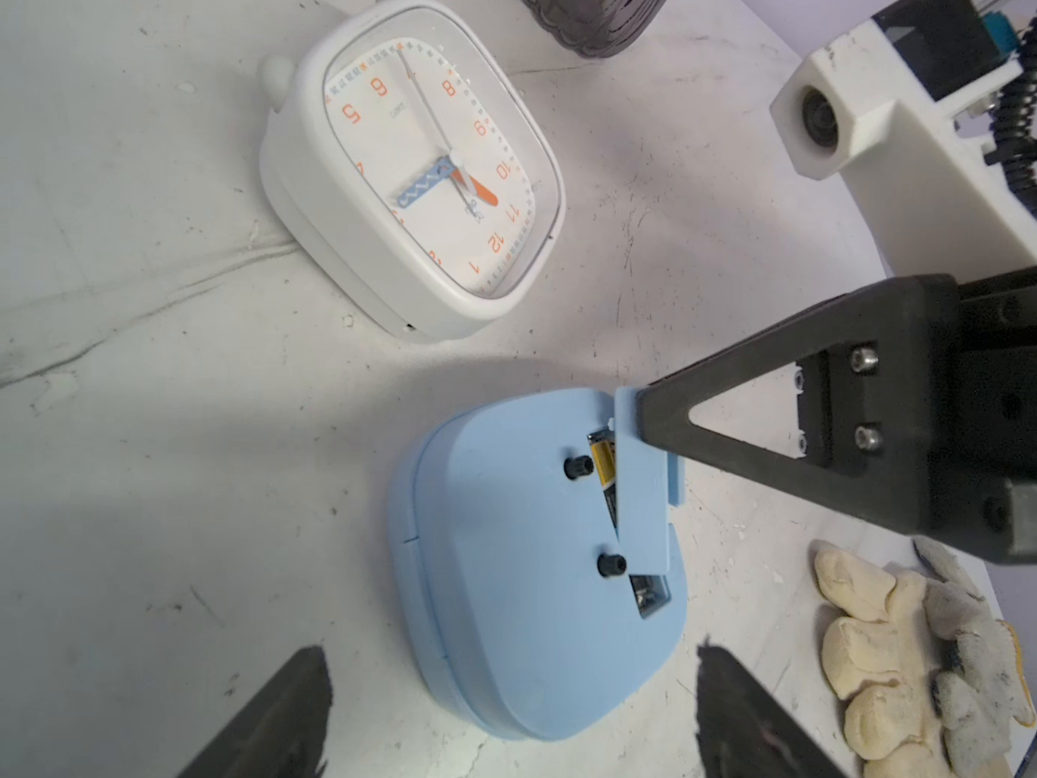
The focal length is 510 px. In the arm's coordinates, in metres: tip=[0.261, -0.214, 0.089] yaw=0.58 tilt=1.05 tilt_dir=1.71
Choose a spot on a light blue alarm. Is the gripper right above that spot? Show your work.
Light blue alarm: pixel (547, 627)
Where the gripper would land: (371, 665)
Offset right in the picture: about 0.033 m
Offset up in the picture: about 0.010 m
Picture right, in the arm's axes = (cos(yaw), sin(yaw)) = (cos(0.58), sin(0.58)) = (0.836, 0.548)
Picture up, in the arm's axes = (-sin(yaw), cos(yaw)) = (-0.548, 0.836)
Move = offset right * picture right + offset up * picture up = 0.033 * (0.836, 0.548) + 0.010 * (-0.548, 0.836) = (0.022, 0.026) m
Goal = tip + move = (0.261, -0.214) + (0.022, 0.026) = (0.283, -0.188) m
Distance to move = sqrt(0.022^2 + 0.026^2) = 0.034 m
Lined up (within 0.02 m)? 0.034 >= 0.02, so no
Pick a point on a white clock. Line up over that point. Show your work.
White clock: pixel (406, 160)
Where the gripper would land: (371, 665)
Offset right in the picture: about -0.022 m (measured parallel to the ground, though from here the point appears right of the landing spot)
Offset up in the picture: about 0.135 m
Picture right, in the arm's axes = (cos(yaw), sin(yaw)) = (cos(0.58), sin(0.58)) = (0.836, 0.548)
Picture up, in the arm's axes = (-sin(yaw), cos(yaw)) = (-0.548, 0.836)
Move = offset right * picture right + offset up * picture up = -0.022 * (0.836, 0.548) + 0.135 * (-0.548, 0.836) = (-0.092, 0.101) m
Goal = tip + move = (0.261, -0.214) + (-0.092, 0.101) = (0.169, -0.113) m
Distance to move = sqrt((-0.092)^2 + 0.101^2) = 0.137 m
Lined up before the move (within 0.02 m)? 0.137 >= 0.02, so no
